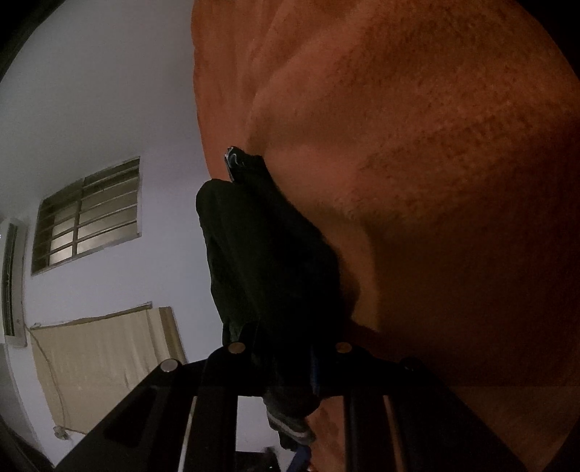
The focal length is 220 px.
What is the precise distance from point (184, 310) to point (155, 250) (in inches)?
12.42

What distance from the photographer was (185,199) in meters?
0.984

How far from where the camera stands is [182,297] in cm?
85.3

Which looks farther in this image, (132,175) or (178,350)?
(132,175)

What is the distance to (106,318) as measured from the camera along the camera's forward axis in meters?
0.731

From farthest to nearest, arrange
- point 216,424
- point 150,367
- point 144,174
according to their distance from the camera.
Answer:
point 144,174 > point 150,367 > point 216,424

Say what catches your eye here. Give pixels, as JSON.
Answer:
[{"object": "dark garment", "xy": [268, 254]}, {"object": "orange cover", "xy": [417, 145]}, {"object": "grey-striped hem", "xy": [290, 425]}, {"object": "pale wall", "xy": [109, 91]}, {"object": "beige cloth", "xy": [105, 363]}, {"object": "barred window", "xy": [87, 214]}]

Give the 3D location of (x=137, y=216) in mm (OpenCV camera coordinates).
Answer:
(-773, -135, 938)

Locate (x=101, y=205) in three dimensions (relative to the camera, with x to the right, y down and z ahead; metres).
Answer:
(-1.107, -0.222, 0.947)

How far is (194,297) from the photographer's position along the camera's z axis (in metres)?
0.859

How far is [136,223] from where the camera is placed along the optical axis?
3.096ft

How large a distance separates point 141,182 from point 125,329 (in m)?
0.766

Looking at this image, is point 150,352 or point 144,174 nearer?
point 150,352

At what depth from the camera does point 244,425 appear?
0.696m

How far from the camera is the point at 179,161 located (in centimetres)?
104.5

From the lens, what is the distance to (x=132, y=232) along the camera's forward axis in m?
0.927

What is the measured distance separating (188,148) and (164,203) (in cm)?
35.5

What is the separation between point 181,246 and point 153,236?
173mm
